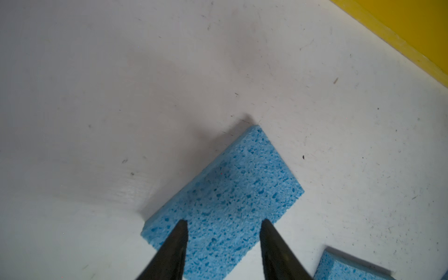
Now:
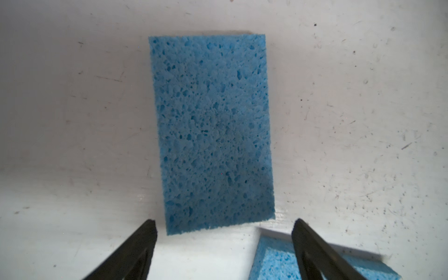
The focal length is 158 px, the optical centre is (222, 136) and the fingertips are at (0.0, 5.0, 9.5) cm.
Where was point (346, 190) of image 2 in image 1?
[378, 223]
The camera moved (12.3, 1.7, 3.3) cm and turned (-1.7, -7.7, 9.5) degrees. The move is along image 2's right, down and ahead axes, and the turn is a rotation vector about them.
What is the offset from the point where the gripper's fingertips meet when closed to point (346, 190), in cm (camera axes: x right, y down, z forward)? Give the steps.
Same point in image 1: (378, 223)
Lens distortion: small
Without the rotation = (378, 223) rotated by (1.7, 7.7, -9.5) degrees = (439, 198)
Shift in x = 439 - 346 = 93 px
Pixels from centre = 439 - 222 = 217 px
Depth = (focal length * move right - pixels from centre * move ahead) / shift = (158 * 12.3 - 217 * 3.3) / 93 = (1943.4 - 716.1) / 93 = 1227.3 / 93 = 13.2 cm
Right of the camera ~ 10.4 cm
Down from the camera ~ 4.2 cm
Offset = (right, down, depth) - fingertips = (10.4, 4.2, 13.2) - (0.0, 5.0, 9.5) = (10.4, -0.8, 3.7) cm
Would closing now pinch that exact spot? no
